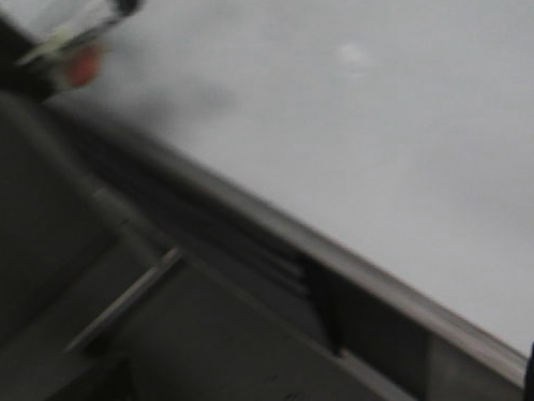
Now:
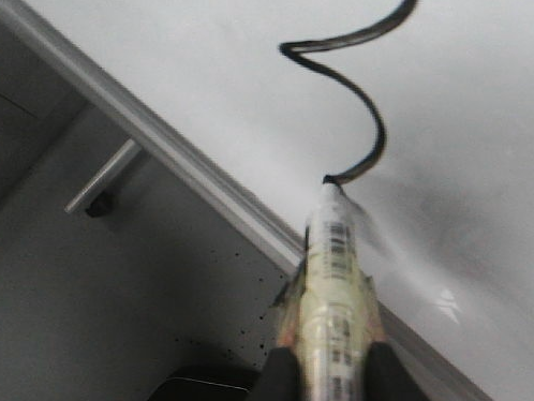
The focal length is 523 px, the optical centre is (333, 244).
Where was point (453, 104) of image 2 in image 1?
[357, 127]
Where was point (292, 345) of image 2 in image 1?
moved
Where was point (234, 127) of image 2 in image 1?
[258, 166]
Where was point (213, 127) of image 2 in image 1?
[246, 169]
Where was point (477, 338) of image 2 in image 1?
[384, 245]
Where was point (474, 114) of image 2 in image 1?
[366, 129]
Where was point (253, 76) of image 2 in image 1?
[270, 136]
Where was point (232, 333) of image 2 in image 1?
out of view
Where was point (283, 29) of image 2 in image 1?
[285, 111]
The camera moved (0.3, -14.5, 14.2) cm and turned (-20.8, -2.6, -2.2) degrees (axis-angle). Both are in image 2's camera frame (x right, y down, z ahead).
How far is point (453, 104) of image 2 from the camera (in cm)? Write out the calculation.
Match in image 1: (357, 127)
Lens distortion: small
Without the rotation = (357, 127) rotated by (20.8, 2.6, 2.2) degrees = (397, -100)
Shift in y = -100 - 104 = -204 px
Pixels from centre = -100 - 244 = -344 px
Depth = (focal length * move down - pixels from centre * move ahead) / shift = (523 * (-14.5) - (-344) * 14.2) / (-204) = (-7583.5 - (-4884.8)) / (-204) = -2698.7 / (-204) = 13.2 cm
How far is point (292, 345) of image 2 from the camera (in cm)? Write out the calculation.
Match in image 1: it moved, so can't triangulate
Depth by eye: about 11.5 cm
